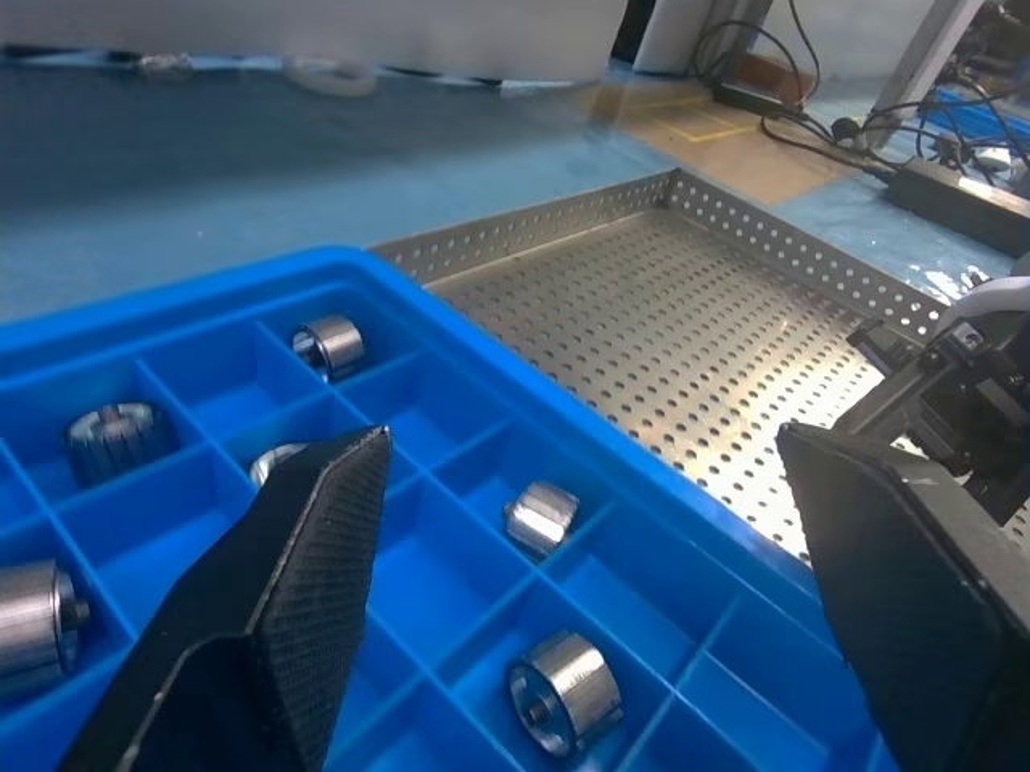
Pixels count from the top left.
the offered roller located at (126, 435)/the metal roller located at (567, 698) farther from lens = offered roller
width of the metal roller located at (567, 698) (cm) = 3.3
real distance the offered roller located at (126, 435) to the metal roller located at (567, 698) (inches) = 6.8
